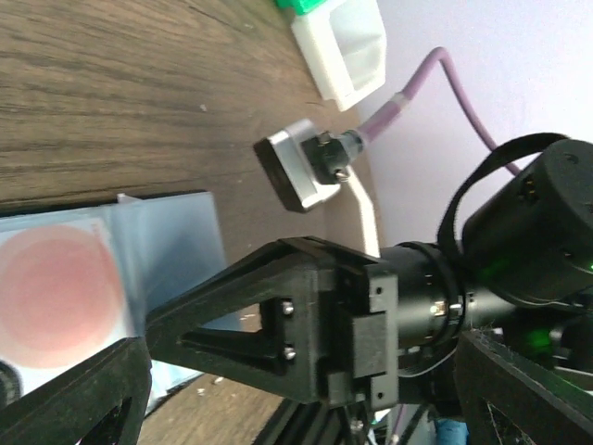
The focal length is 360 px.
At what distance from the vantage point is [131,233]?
0.171 meters

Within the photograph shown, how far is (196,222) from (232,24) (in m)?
0.196

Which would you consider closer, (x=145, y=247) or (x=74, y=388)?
(x=74, y=388)

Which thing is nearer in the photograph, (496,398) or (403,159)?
(496,398)

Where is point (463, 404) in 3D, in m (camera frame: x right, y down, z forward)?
(0.041, 0.045, 0.090)

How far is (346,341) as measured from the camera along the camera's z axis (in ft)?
0.497

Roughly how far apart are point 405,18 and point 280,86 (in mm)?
392

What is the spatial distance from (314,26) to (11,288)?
373 millimetres

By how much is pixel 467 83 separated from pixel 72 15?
1.974ft

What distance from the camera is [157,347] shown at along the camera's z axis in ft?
0.521

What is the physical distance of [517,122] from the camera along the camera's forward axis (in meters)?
0.592

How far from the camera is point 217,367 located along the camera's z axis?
0.162 m

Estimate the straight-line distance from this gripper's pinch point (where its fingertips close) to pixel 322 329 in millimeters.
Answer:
67

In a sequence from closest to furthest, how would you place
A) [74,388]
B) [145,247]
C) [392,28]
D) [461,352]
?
[74,388], [461,352], [145,247], [392,28]

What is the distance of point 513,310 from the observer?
7.88 inches

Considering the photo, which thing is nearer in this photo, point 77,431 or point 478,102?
point 77,431

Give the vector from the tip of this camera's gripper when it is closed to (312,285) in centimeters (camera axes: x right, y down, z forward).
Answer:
(0.5, -0.9, 6.2)

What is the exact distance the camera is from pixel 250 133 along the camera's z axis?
0.997ft

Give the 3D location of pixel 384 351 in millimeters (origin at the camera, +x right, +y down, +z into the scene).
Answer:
(35, 52, 149)

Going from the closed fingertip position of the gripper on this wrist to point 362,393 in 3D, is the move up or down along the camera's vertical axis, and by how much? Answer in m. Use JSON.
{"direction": "down", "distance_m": 0.038}

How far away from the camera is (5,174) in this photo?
13.7 centimetres

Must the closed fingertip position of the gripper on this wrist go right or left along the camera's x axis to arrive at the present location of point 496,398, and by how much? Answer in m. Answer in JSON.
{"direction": "right", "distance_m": 0.041}

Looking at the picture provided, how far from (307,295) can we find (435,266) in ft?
0.245

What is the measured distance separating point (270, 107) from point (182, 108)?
12.5cm

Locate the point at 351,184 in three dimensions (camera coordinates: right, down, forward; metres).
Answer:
(0.024, -0.019, 0.171)

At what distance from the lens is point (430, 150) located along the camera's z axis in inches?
25.63

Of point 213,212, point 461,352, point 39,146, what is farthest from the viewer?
point 213,212
